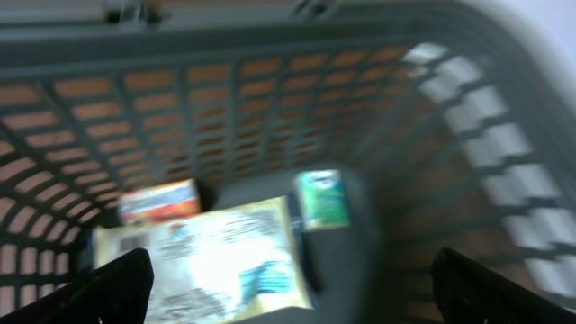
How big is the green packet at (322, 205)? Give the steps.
Actual span ≈ 7.5 cm
Endpoints: (317, 171), (326, 228)
Span in pixels = √((326 − 317)² + (228 − 171)²) = 58 px
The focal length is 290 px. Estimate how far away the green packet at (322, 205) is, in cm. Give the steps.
Distance = focal length × actual span ÷ span in pixels = 290 × 7.5 ÷ 58 = 37.5 cm
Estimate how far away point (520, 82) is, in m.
0.210
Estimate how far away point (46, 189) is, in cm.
23.7
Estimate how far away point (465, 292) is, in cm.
7.6
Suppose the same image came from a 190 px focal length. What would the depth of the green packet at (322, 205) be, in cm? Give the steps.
Distance = focal length × actual span ÷ span in pixels = 190 × 7.5 ÷ 58 = 24.6 cm
